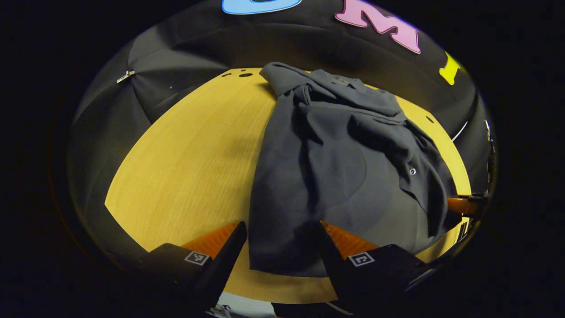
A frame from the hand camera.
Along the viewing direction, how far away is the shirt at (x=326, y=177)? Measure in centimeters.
16.2 centimeters from the camera.
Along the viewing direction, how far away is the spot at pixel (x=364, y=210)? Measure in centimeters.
14.1 centimeters from the camera.
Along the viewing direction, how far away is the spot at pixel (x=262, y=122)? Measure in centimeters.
24.0 centimeters from the camera.
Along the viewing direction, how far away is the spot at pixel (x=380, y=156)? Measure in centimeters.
18.7 centimeters from the camera.
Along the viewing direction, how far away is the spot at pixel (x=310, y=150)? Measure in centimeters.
18.3 centimeters from the camera.
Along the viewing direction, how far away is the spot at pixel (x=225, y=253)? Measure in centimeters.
7.3 centimeters from the camera.
